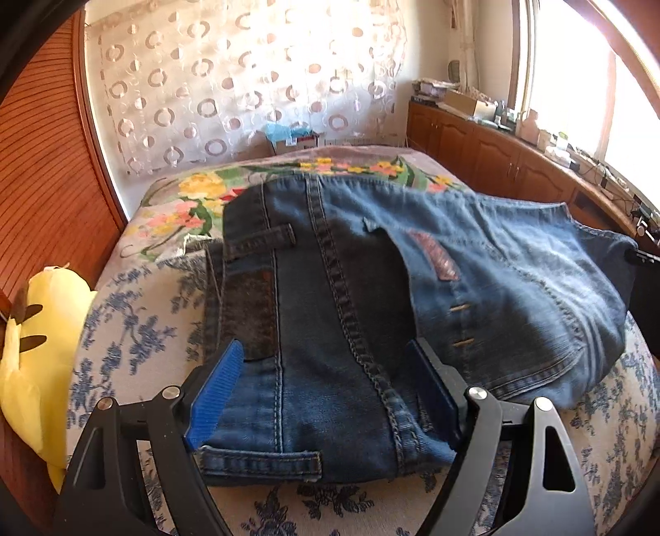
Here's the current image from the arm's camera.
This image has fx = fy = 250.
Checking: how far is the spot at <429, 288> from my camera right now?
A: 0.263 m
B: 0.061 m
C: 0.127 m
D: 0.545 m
C
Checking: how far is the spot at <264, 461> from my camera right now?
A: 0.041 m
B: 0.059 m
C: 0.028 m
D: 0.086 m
D
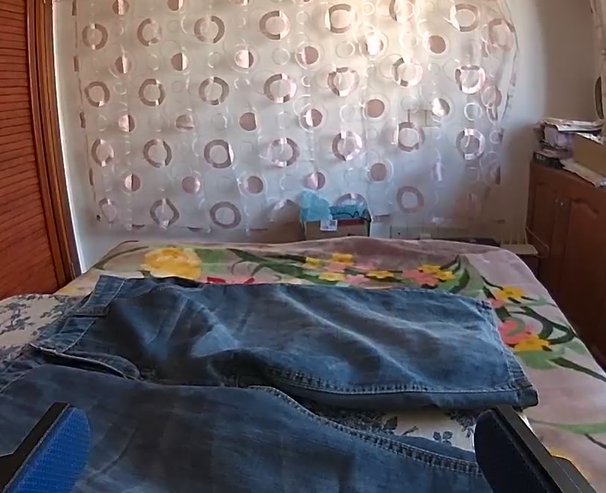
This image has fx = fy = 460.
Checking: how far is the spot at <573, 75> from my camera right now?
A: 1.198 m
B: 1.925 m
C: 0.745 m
B
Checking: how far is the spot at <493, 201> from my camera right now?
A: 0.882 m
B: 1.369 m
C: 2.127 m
C
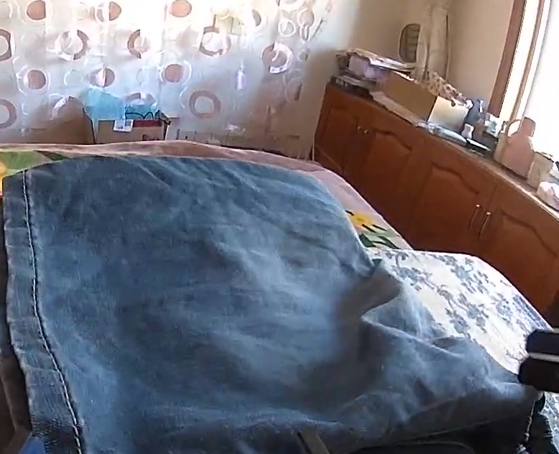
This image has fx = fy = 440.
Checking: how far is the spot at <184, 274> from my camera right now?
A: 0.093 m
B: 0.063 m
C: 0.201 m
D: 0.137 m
C
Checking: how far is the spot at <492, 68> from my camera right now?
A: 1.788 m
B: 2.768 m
A
